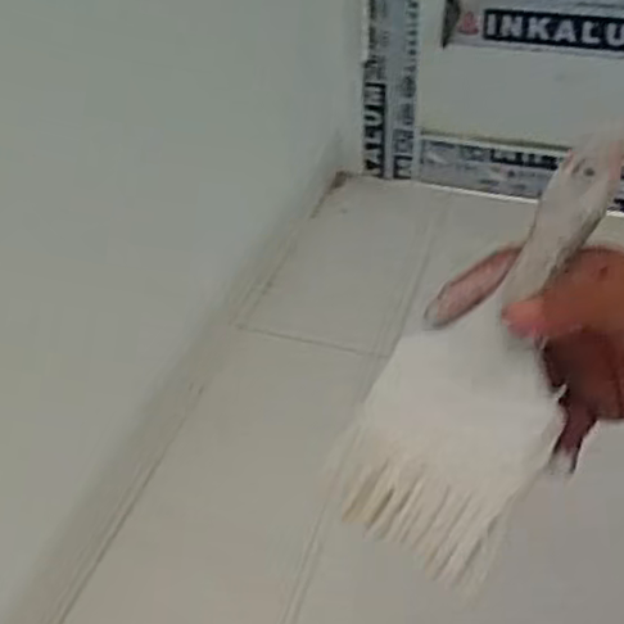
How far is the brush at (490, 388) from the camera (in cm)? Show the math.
Edges: (622, 142), (373, 535)
Actual span across the line of sight ≈ 20.0 cm
Span in pixels = sqrt((622 - 373)^2 + (535 - 142)^2) = 465 px
Focal length ≈ 870 px
Depth = focal length * actual span / span in pixels = 870 * 20.0 / 465 = 37.4 cm
